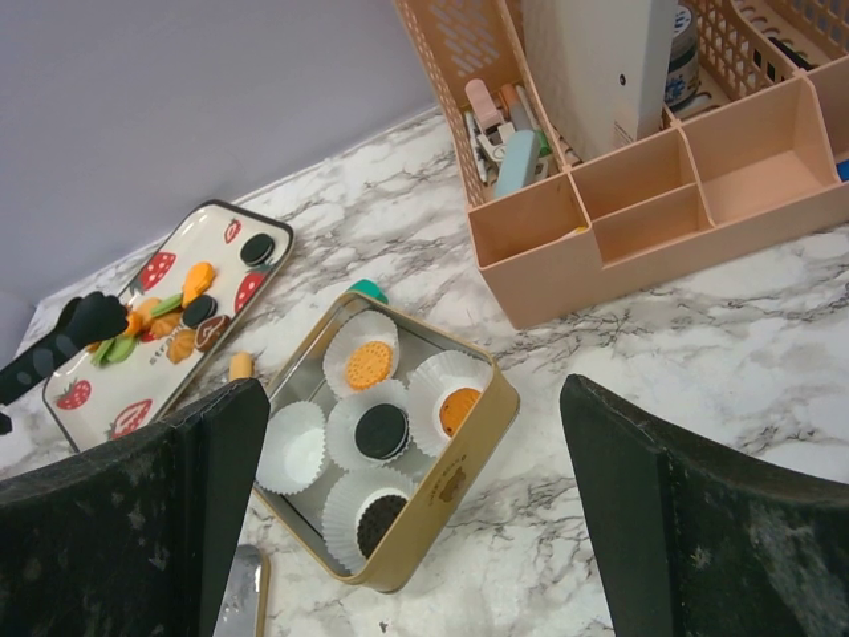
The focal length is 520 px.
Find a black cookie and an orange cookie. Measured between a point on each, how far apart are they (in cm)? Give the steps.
Black cookie: pixel (381, 431), depth ≈ 42.5 cm
Orange cookie: pixel (369, 364), depth ≈ 46.5 cm
Gap in the image plane ≈ 5.4 cm
Depth gap = 46.5 − 42.5 = 4.0 cm
Total distance = √(gap in the image plane² + depth gap²) = √(5.4² + 4.0²) = 6.7 cm
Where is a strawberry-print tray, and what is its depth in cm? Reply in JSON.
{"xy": [98, 404], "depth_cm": 63.9}
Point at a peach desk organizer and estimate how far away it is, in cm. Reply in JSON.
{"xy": [735, 178], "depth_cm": 39.5}
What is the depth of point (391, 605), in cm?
36.4
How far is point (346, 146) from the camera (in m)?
0.713
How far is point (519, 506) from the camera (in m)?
0.363
